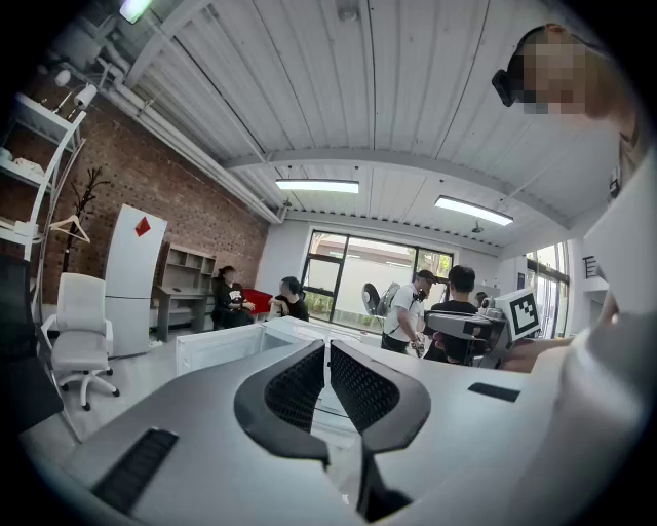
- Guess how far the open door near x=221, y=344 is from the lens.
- Somewhere near 45.2 cm.
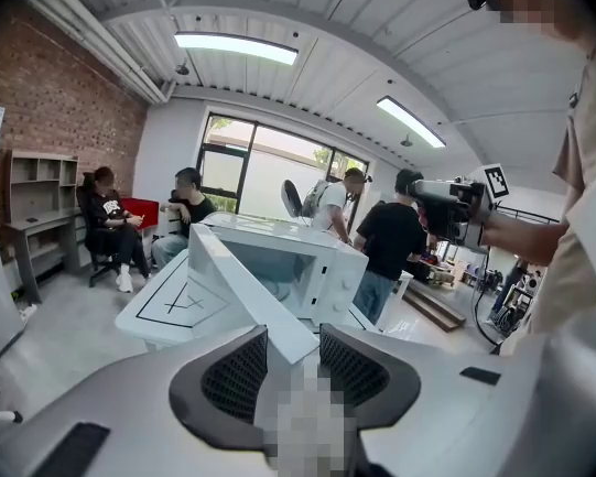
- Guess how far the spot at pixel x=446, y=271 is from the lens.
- Somewhere near 333.2 cm.
